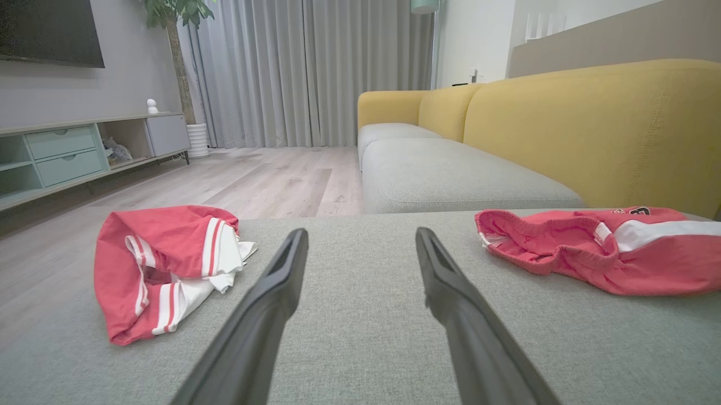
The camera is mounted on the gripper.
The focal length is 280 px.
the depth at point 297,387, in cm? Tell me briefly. Somewhere near 20.1 cm.
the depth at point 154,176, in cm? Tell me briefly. Somewhere near 229.4 cm.
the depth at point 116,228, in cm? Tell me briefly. Somewhere near 30.5 cm.
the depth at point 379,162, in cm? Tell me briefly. Somewhere near 108.9 cm.
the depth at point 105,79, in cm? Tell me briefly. Somewhere near 213.3 cm.
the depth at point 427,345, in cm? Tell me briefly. Somewhere near 22.9 cm.
